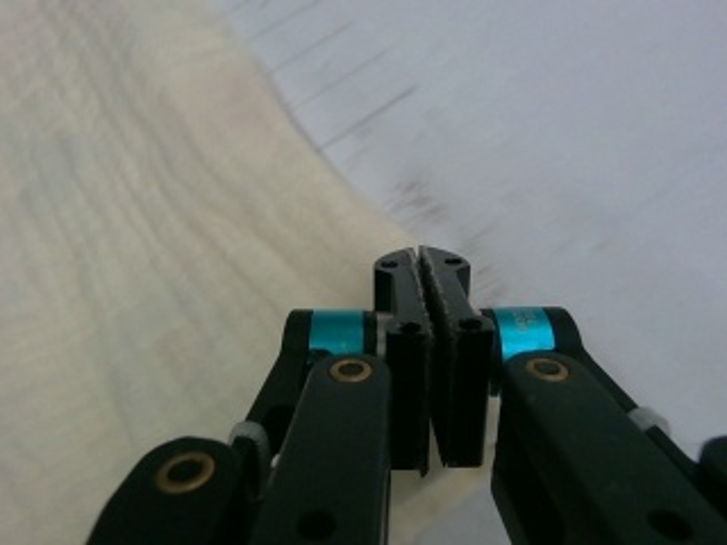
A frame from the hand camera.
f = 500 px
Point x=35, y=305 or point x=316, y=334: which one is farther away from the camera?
point x=35, y=305
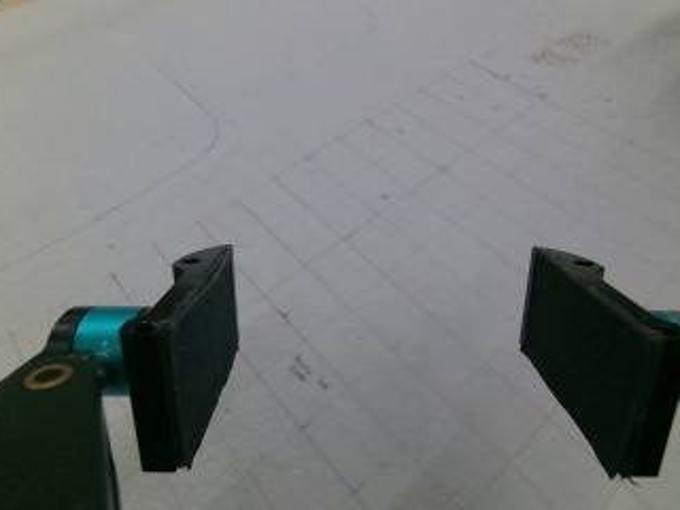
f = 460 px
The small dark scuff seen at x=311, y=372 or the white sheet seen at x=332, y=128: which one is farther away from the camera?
white sheet
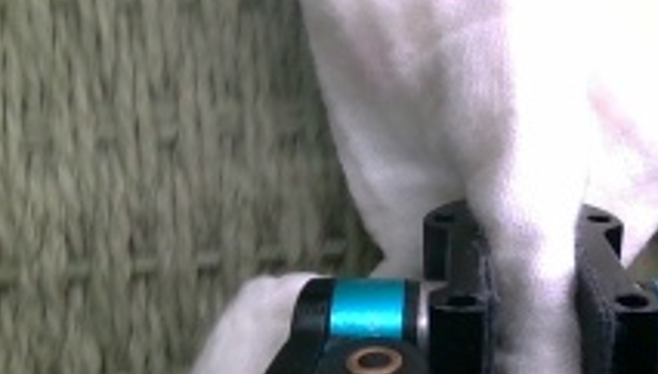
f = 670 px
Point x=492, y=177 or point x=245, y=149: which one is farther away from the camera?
point x=245, y=149
